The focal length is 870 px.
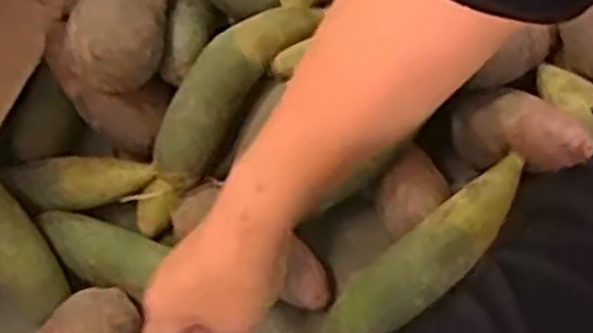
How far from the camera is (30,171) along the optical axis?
80.6 centimetres

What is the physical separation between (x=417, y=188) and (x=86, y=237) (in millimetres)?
283

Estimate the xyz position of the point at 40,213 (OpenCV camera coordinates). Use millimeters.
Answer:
(-220, 40, 777)

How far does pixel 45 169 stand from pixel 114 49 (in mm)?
141

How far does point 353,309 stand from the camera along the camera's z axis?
2.306ft

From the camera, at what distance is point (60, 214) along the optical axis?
2.556ft

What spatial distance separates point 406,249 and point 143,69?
0.276m

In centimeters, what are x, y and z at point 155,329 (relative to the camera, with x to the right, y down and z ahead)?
(-8.0, 9.4, 51.0)

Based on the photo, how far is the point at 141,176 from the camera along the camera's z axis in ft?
2.585

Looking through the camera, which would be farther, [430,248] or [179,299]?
[430,248]

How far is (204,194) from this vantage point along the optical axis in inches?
29.87

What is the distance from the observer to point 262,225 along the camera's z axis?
457mm

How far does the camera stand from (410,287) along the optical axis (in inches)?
27.54

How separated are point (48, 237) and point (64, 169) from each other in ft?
0.241

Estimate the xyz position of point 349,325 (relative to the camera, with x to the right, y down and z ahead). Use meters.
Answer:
(0.043, 0.129, 0.700)

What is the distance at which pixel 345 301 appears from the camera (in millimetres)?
710

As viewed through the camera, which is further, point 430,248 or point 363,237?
point 363,237

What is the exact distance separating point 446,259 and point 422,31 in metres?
0.341

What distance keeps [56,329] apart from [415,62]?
42.6 centimetres

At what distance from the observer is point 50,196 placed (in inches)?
30.98

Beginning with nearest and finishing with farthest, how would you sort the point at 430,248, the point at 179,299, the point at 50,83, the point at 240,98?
the point at 179,299, the point at 430,248, the point at 240,98, the point at 50,83

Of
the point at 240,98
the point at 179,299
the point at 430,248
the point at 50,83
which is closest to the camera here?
the point at 179,299

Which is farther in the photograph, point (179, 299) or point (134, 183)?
point (134, 183)
